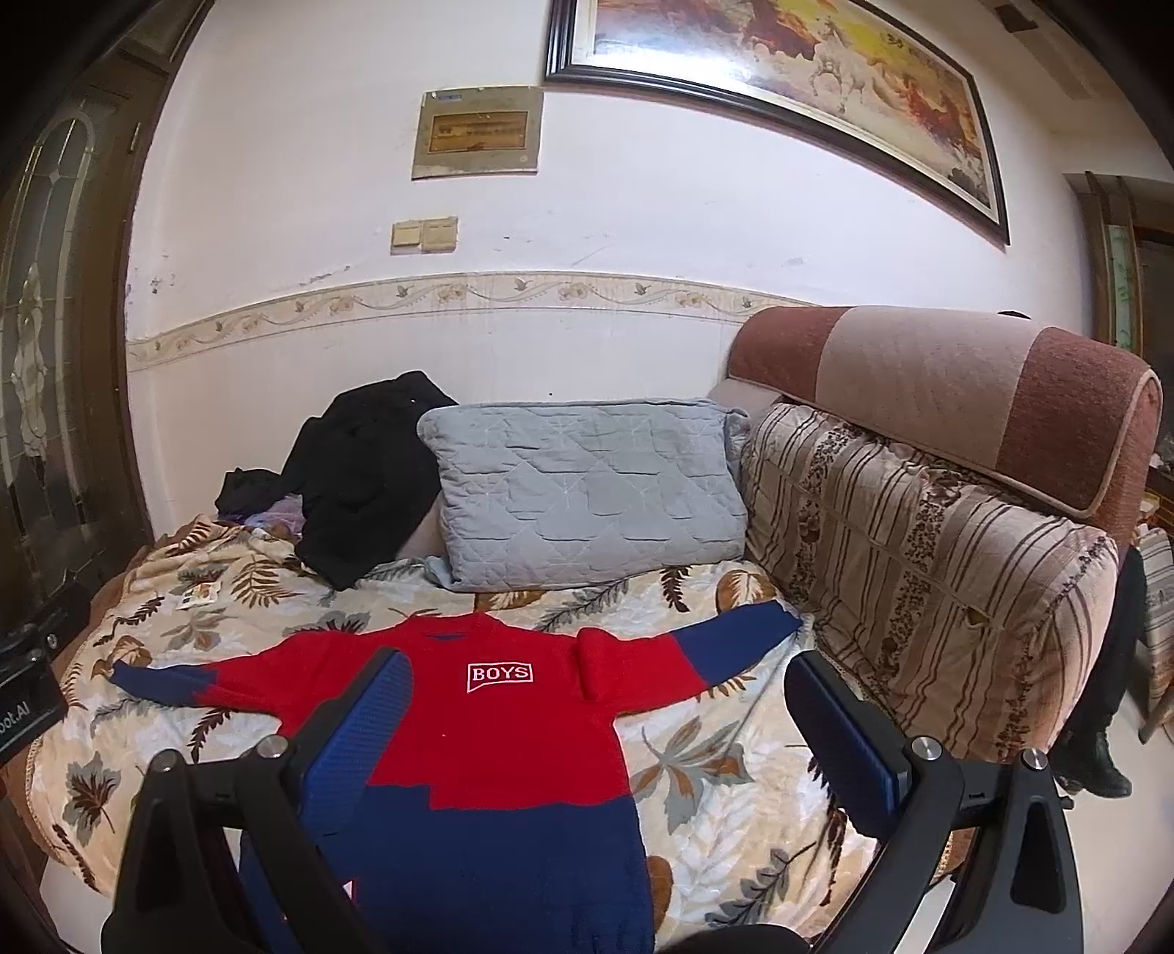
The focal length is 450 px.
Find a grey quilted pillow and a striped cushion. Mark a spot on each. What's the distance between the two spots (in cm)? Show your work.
Grey quilted pillow: pixel (552, 494), depth ≈ 77.9 cm
Striped cushion: pixel (963, 604), depth ≈ 37.0 cm
Offset in the image plane ≈ 50.1 cm
Depth offset = 77.9 - 37.0 = 40.9 cm
Total distance = √(offset in the image plane² + depth offset²) = √(50.1² + 40.9²) = 64.7 cm
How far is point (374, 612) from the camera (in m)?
0.67
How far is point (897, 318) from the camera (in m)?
0.56
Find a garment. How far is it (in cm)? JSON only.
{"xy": [491, 833], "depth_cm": 33.6}
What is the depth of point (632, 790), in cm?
40.2
